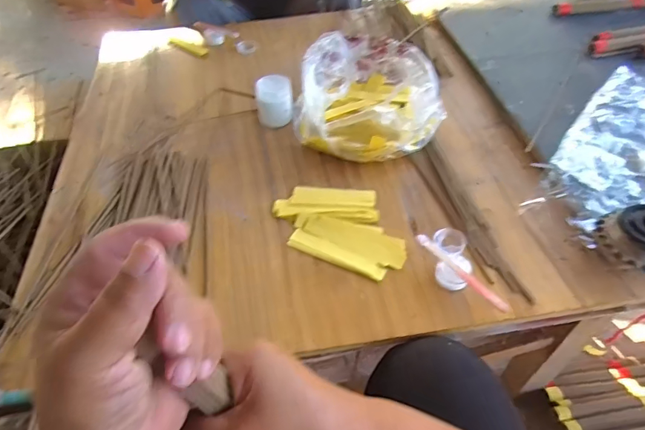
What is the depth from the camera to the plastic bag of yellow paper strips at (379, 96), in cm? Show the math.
Edge pixels: (294, 110), (445, 110)
True size across the view ~ 23.7 cm
Size in pixels = 445 - 294 = 151 px
Focal length ~ 430 px
Distance from the camera = focal length * true size / size in pixels = 430 * 23.7 / 151 = 67.5 cm
